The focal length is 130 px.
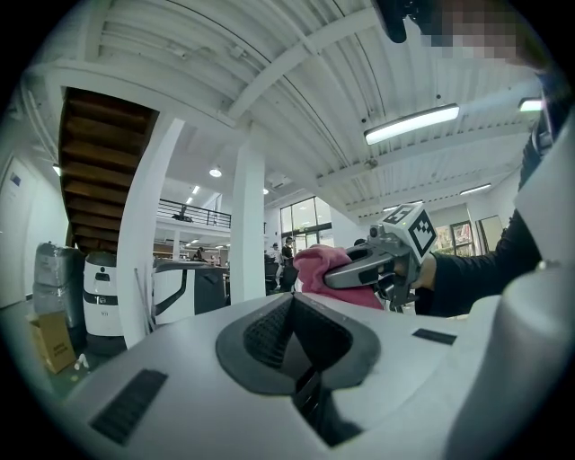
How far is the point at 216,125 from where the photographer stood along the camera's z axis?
1082mm

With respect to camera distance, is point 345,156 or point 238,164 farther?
point 345,156

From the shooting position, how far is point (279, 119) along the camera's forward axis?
1351 millimetres

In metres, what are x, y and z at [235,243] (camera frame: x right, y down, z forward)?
(-0.479, 0.160, 1.118)

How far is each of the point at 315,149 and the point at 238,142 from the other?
3.666 feet

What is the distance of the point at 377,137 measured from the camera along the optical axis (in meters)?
1.181

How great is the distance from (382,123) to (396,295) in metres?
2.089

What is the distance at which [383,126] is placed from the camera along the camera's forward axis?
3.487ft

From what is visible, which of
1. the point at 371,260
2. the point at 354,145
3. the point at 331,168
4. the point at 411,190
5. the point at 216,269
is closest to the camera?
the point at 371,260

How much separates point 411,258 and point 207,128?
175.0 cm

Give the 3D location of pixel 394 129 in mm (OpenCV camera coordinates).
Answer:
(1092, -1012, 1046)

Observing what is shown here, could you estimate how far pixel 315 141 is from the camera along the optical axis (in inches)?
67.71

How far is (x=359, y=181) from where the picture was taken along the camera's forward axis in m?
2.750

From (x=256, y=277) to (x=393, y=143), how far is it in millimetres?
2564

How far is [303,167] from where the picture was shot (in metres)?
2.167

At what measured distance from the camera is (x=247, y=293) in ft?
3.186
